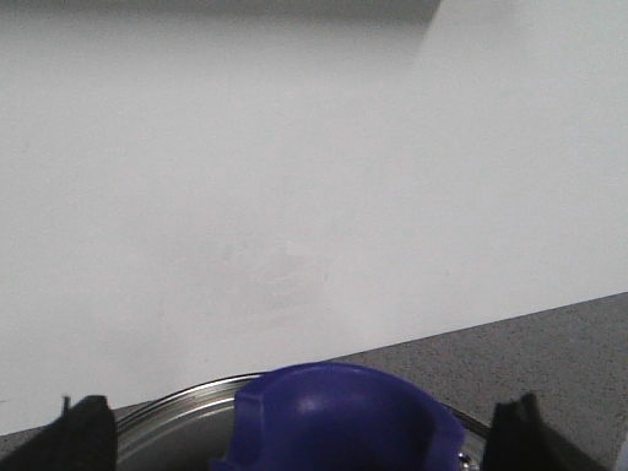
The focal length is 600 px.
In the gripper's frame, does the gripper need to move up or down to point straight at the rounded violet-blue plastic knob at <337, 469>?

down

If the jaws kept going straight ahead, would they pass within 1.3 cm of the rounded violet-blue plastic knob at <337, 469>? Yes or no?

no

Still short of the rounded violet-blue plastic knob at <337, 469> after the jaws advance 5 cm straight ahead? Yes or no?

no

